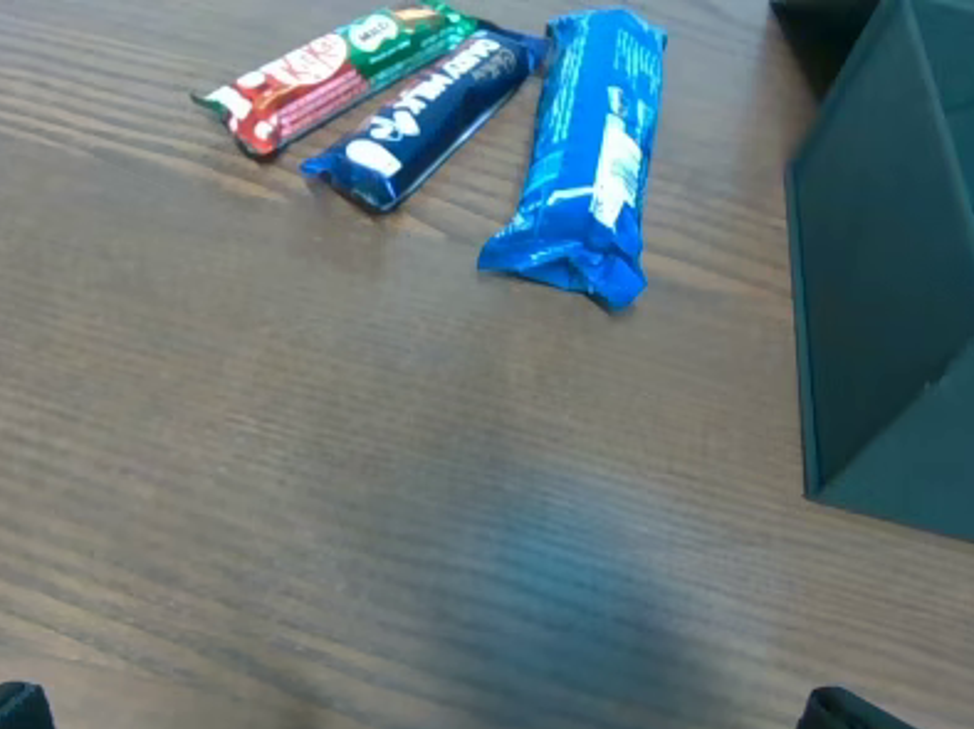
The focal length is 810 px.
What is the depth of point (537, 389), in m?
0.263
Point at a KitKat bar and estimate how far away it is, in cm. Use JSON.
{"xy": [280, 100], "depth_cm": 30.7}
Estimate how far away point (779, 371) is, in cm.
28.1
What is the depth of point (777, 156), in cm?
35.8
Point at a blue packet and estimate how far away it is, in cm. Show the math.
Location: (379, 161)
Edge pixels: (409, 88), (456, 149)
Apparent size = √((456 - 409)² + (149 - 88)²) = 77 px
Physical size ≈ 2.9 cm
Distance from the camera = focal length × physical size / apparent size = 810 × 2.9 / 77 = 30.5 cm
